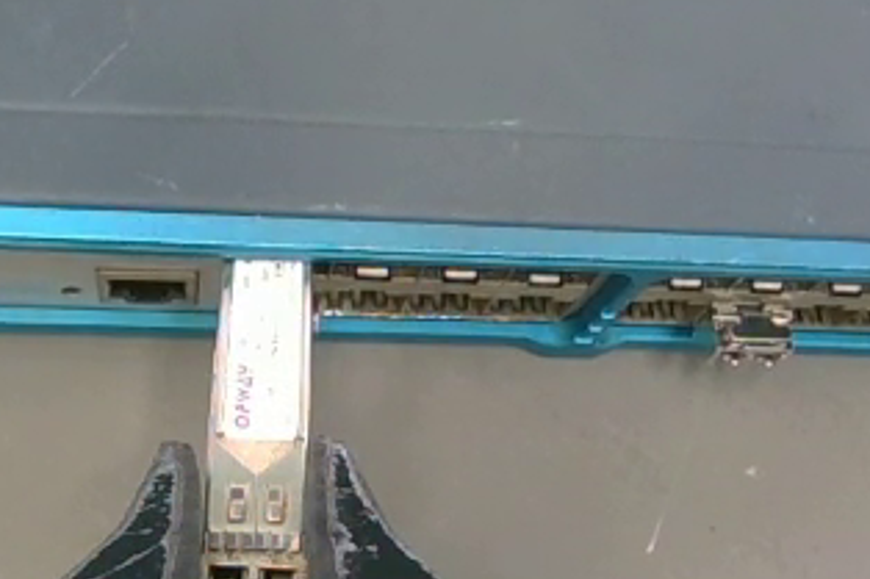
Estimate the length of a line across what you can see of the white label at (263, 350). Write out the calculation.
Actual span ≈ 1.1 cm
Edges: (227, 348), (307, 353)
Span in pixels = √((307 − 227)² + (353 − 348)²) = 80 px
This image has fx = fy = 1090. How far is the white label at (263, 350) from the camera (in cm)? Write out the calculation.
Distance from the camera = focal length × actual span / span in pixels = 1090 × 1.1 / 80 = 15.0 cm
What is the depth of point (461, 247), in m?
0.160
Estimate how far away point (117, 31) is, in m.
0.166
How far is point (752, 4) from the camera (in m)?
0.183
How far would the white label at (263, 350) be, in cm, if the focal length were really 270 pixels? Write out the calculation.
Distance from the camera = focal length × actual span / span in pixels = 270 × 1.1 / 80 = 3.7 cm
